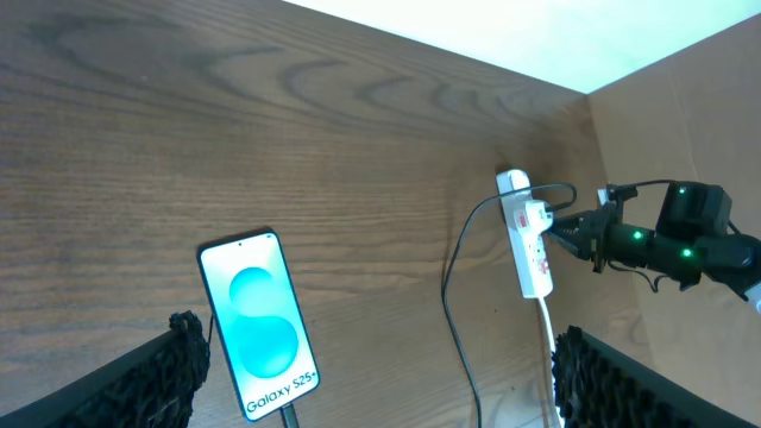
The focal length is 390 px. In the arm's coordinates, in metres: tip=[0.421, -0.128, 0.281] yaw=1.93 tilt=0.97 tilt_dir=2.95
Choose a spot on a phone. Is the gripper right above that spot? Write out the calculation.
Phone: at (241, 260)
Going straight down, the gripper lands at: (167, 341)
Gap right in the image ~ 0.048 m
Gap up in the image ~ 0.072 m
Image right, in the arm's axes = (cos(yaw), sin(yaw)) = (cos(1.93), sin(1.93)) = (-0.352, 0.936)
Image up, in the arm's axes = (-sin(yaw), cos(yaw)) = (-0.936, -0.352)
Move = gap right * image right + gap up * image up = 0.048 * (-0.352, 0.936) + 0.072 * (-0.936, -0.352) = (-0.084, 0.020) m
Goal = tip + move = (0.421, -0.128) + (-0.084, 0.020) = (0.337, -0.108) m
Length of the move = sqrt((-0.084)**2 + 0.020**2) = 0.086 m
Lined up (within 0.02 m)? 0.086 >= 0.02, so no
